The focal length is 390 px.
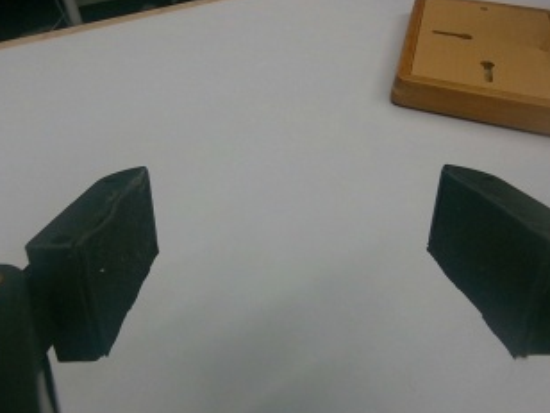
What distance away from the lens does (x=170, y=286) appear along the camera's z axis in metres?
0.169

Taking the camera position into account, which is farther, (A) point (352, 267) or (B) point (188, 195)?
(B) point (188, 195)

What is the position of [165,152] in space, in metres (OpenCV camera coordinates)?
(-0.066, -0.032, 0.232)

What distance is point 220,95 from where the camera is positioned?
0.278 metres

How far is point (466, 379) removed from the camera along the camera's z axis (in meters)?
0.146

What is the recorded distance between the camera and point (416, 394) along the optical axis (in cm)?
14.2

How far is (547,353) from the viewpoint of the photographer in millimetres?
78

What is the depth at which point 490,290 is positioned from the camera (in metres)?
0.086

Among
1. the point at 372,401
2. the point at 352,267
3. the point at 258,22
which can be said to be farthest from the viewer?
the point at 258,22

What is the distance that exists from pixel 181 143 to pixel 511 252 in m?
0.197

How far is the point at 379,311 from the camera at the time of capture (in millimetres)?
165

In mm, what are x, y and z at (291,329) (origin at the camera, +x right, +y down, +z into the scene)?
(7, 50, 158)

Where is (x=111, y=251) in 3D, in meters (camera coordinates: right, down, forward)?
(-0.035, 0.009, 0.081)

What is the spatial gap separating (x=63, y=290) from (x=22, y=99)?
25.5cm

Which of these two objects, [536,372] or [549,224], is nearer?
[549,224]

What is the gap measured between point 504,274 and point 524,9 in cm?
36.5

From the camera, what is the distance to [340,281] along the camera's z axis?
0.175 metres

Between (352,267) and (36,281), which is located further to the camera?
(352,267)

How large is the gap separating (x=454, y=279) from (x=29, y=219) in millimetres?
194

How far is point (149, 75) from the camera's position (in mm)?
295

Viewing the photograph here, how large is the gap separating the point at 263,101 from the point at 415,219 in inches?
5.35

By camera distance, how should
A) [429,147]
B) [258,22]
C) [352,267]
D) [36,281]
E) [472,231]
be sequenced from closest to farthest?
[36,281] → [472,231] → [352,267] → [429,147] → [258,22]

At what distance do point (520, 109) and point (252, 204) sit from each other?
18.5 centimetres
